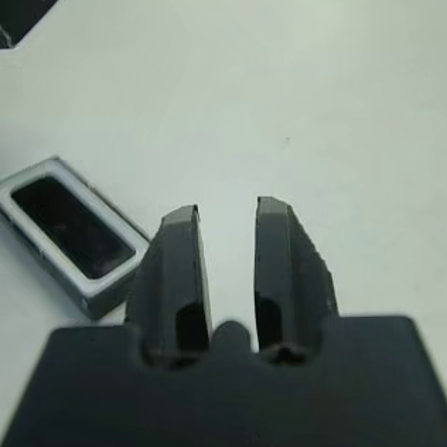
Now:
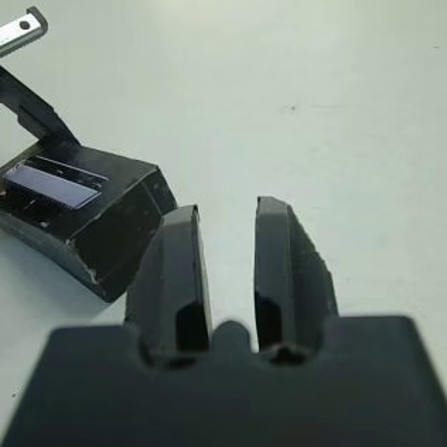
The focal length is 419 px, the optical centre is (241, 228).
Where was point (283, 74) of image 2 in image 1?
[279, 96]
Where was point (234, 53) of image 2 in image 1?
[235, 60]
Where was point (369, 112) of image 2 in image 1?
[351, 156]
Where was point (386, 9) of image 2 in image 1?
[387, 43]
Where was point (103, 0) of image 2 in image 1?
out of view
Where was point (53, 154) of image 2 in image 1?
moved
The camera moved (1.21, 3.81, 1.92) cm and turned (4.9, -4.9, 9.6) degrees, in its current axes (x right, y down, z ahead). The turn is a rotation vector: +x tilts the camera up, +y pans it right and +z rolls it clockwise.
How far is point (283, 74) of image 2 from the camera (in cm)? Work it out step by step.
Same point in image 1: (279, 96)
Lens distortion: small
With the camera's turn undone = (279, 96) rotated by (-4.9, 4.9, -9.6) degrees = (295, 126)
Disparity in y = 126 - 74 = 52 px
Pixels from centre = 126 - 228 = -102 px
Depth = (focal length × move down - pixels from centre × move ahead) / disparity = (419 × 3.81 - (-102) × 1.92) / 52 = (1596.39 - (-195.84)) / 52 = 1792.23 / 52 = 34.5 cm
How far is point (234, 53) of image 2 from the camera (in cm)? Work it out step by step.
Same point in image 1: (235, 60)
Lens distortion: small
With the camera's turn undone = (235, 60) rotated by (-4.9, 4.9, -9.6) degrees = (246, 100)
Disparity in y = 100 - 53 = 47 px
Pixels from centre = 100 - 228 = -128 px
Depth = (focal length × move down - pixels from centre × move ahead) / disparity = (419 × 3.81 - (-128) × 1.92) / 47 = (1596.39 - (-245.76)) / 47 = 1842.15 / 47 = 39.2 cm
